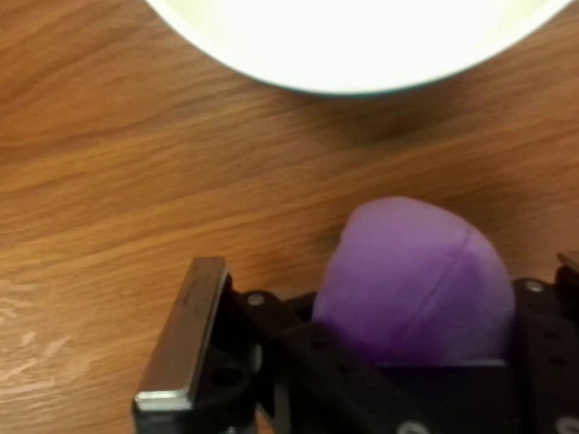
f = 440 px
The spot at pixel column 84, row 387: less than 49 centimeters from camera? Yes.
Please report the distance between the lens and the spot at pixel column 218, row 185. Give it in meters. It's about 0.174 meters away.
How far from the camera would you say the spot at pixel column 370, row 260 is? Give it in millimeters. Approximately 116 millimeters.
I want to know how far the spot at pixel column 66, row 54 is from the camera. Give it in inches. Roughly 6.8 inches from the viewpoint.
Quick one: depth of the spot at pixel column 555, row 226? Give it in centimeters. I'd say 15.4 centimeters.
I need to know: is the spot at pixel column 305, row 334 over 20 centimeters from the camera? No.
